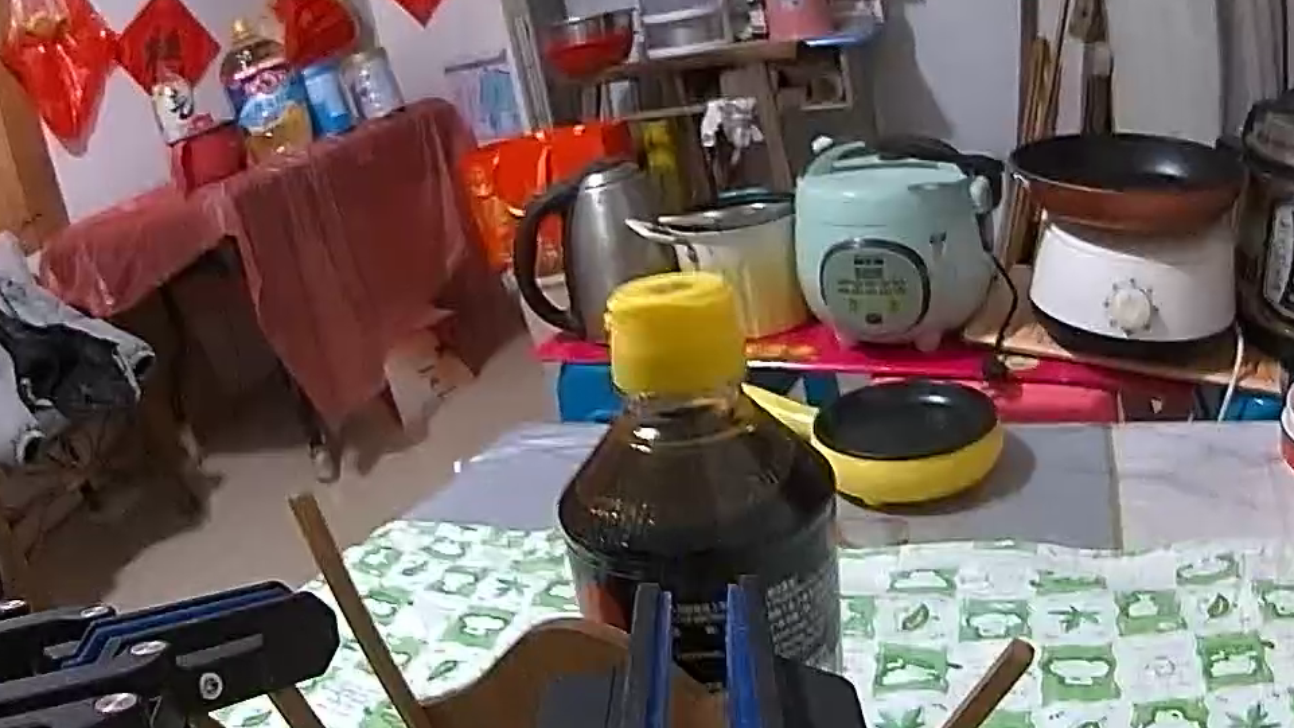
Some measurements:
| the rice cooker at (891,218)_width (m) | 0.208 |
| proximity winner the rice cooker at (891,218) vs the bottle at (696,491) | bottle |
